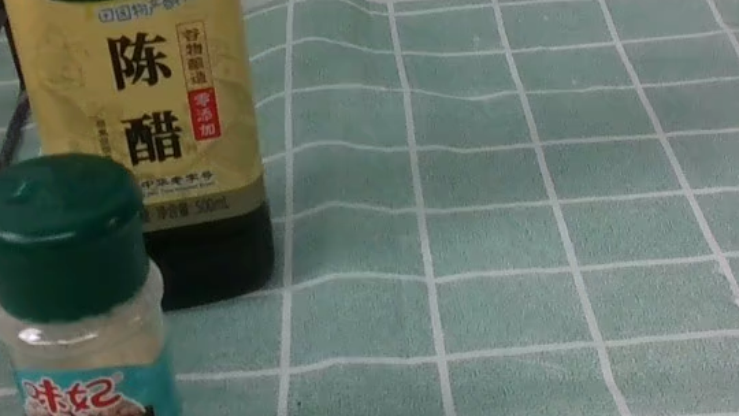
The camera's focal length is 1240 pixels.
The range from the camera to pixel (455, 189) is 46.3 cm.
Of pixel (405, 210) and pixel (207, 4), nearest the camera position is pixel (207, 4).
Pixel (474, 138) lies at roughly 49.3 cm from the camera.
